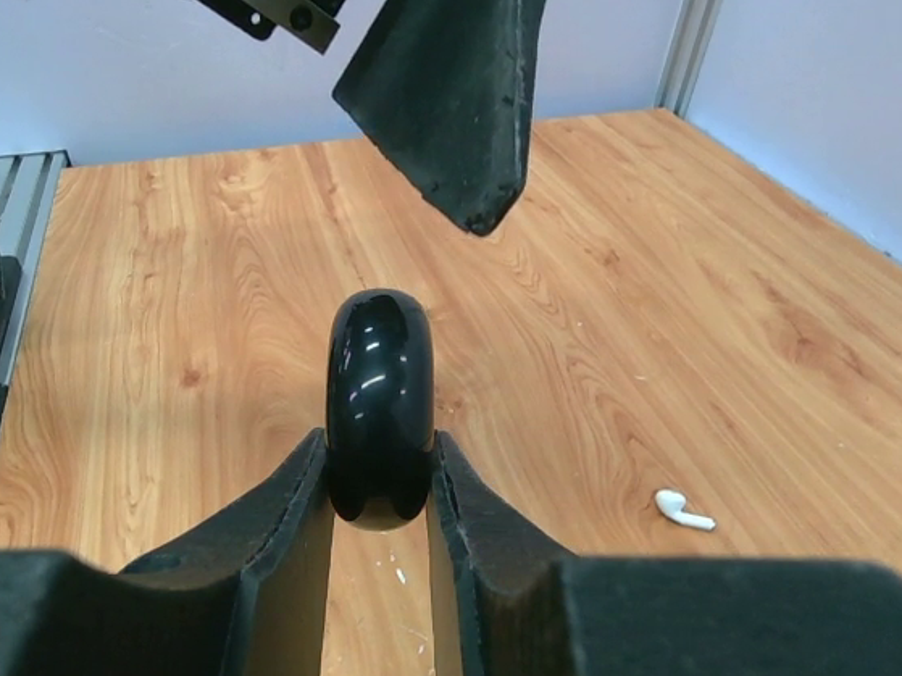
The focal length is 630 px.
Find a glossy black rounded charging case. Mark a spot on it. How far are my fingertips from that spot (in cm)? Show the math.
Where the fingertips would meet: at (382, 446), depth ≈ 14.9 cm
Glossy black rounded charging case: at (376, 402), depth ≈ 11.0 cm
Ahead = object depth − fingertip depth = 11.0 − 14.9 = -3.9 cm
Right of the fingertips ≈ 0.1 cm
Down from the fingertips ≈ -1.3 cm
Distance = √(ahead² + right² + down²) = √((-3.9)² + 0.1² + (-1.3)²) = 4.1 cm
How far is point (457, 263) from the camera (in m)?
0.524
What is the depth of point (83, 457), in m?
0.367
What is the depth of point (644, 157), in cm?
68.4
